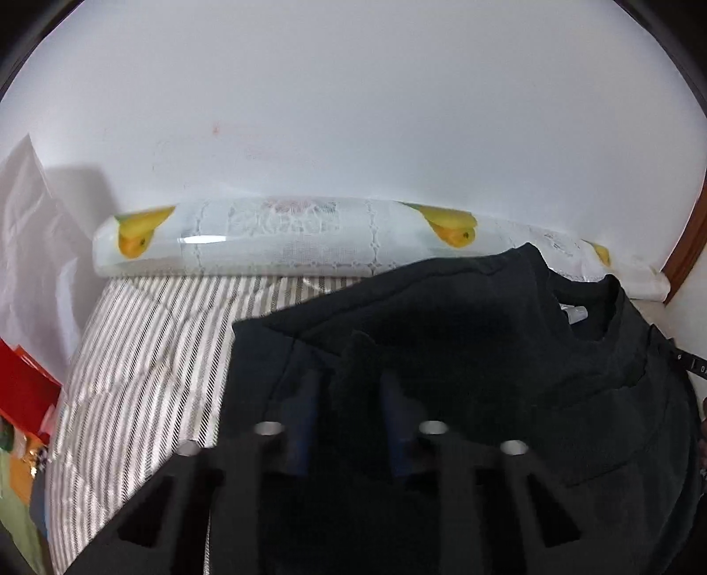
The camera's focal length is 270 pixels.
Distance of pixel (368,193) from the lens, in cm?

21.8 cm or so.

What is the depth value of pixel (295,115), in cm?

Close to 16.4 cm.

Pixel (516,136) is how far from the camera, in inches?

Its depth is about 6.9 in.

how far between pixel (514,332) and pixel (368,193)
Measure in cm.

About 16.0 cm, straight-line.

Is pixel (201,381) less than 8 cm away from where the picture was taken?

no

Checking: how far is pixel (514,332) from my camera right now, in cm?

15.6 cm or so.

